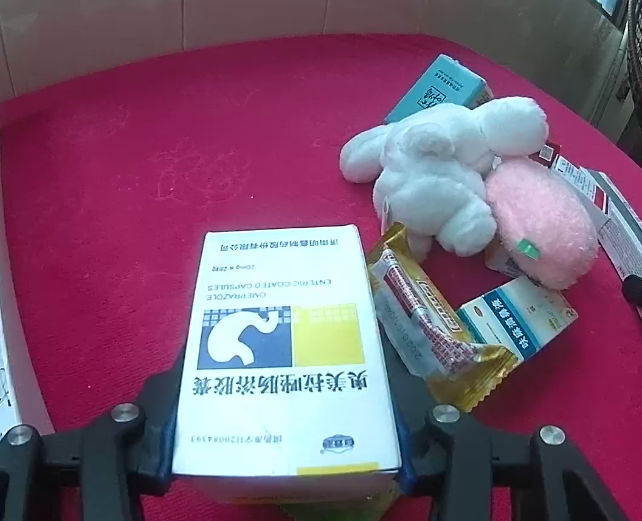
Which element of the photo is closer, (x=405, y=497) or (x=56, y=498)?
(x=56, y=498)

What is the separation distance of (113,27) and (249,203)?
0.898 feet

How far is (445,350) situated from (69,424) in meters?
0.145

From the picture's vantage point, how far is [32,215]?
0.563ft

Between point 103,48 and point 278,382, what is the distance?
0.384m

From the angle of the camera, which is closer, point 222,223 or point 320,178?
point 222,223

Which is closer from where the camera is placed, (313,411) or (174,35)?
(313,411)

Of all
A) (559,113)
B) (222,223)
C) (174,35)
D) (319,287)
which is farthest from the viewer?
(559,113)

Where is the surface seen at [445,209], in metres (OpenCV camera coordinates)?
(0.056, -0.022, 0.160)

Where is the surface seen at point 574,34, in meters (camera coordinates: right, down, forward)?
(0.893, -0.746, 0.887)

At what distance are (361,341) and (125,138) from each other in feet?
0.747

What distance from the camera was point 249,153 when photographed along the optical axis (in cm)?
23.7

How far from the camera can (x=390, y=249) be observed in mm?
159

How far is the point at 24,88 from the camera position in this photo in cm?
26.1

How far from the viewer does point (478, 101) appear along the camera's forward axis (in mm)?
227

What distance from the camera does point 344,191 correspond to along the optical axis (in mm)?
226

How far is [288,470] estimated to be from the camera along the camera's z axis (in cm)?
7.0

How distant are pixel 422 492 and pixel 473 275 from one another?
0.150 meters

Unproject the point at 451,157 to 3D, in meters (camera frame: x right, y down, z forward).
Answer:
(0.062, -0.048, 0.165)

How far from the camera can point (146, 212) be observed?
0.189m

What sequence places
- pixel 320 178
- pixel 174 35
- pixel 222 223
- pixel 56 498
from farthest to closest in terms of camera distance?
1. pixel 174 35
2. pixel 320 178
3. pixel 222 223
4. pixel 56 498

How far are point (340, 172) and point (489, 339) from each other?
143 millimetres

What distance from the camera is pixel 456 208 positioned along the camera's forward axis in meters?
0.159
